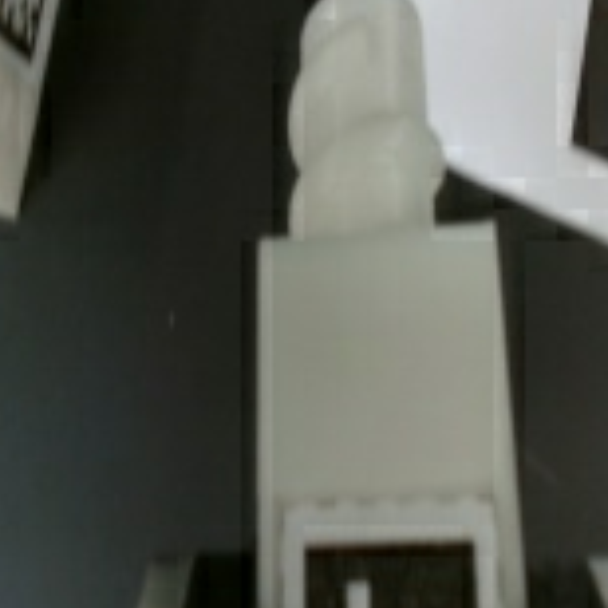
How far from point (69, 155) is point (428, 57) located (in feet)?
0.30

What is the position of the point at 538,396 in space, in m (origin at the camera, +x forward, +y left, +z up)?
(0.158, -0.060, -0.013)

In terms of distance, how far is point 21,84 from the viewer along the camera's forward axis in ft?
0.48

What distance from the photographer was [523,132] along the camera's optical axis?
0.515 ft

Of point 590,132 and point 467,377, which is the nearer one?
point 467,377

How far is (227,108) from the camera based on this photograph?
156 millimetres

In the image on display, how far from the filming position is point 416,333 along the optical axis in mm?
71

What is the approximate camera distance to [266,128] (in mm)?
156

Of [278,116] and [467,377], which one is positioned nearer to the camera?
[467,377]

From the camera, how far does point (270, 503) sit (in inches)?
2.81

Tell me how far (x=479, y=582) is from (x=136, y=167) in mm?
113

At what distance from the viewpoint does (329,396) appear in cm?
7.2

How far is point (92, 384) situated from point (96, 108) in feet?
0.12

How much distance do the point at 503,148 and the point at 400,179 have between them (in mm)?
91

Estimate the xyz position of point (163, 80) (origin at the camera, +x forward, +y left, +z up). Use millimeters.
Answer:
(156, 35, 31)

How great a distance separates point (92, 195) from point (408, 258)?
10.6 centimetres

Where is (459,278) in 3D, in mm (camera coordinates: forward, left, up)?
(72, -18, 2)

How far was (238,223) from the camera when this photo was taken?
157mm

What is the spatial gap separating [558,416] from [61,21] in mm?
136

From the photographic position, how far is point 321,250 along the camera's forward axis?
0.242ft

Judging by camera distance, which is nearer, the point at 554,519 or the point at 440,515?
the point at 440,515
